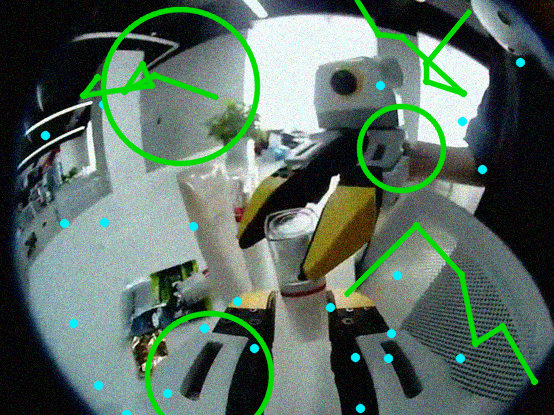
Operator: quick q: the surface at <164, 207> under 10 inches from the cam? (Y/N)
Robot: N
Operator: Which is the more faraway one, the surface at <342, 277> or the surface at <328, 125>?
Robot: The surface at <342, 277>
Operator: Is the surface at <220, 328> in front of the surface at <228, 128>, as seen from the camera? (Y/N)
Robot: Y
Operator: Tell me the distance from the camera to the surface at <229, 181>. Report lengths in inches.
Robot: 6.2 inches
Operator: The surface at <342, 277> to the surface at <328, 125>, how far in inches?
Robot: 8.4 inches
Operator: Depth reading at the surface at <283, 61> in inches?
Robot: 67.7 inches
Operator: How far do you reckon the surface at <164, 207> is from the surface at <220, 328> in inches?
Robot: 21.4 inches
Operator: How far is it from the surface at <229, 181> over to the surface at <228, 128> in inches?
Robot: 36.0 inches
